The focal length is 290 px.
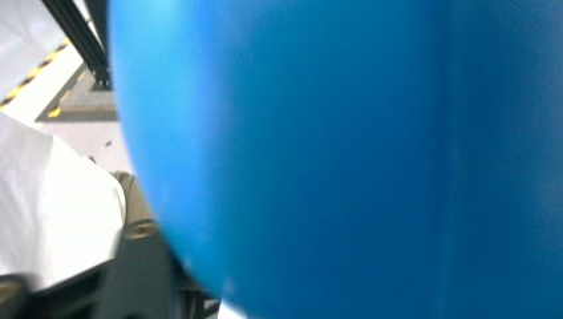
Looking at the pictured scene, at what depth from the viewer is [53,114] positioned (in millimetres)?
1480

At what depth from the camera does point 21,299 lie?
0.189 feet

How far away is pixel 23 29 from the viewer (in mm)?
2184

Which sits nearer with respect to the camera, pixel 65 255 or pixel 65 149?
pixel 65 255

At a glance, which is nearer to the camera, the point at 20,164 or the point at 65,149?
the point at 20,164

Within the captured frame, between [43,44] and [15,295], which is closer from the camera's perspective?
[15,295]

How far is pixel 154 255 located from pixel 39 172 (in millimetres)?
369

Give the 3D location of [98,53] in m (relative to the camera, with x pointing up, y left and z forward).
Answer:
(0.530, 0.916, 1.441)

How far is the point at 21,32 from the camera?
2158mm

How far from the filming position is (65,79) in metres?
1.689

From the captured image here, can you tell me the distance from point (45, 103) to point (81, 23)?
0.537m

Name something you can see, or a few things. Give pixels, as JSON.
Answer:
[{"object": "blue wall", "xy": [345, 153]}]

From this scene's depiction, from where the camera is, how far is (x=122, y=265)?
0.066 m

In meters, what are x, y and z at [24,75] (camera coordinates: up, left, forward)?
(0.525, 1.602, 1.791)

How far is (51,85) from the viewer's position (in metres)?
1.663

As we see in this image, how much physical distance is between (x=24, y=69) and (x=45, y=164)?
2.103 metres

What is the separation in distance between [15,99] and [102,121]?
64.3cm

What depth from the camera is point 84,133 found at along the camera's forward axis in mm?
1387
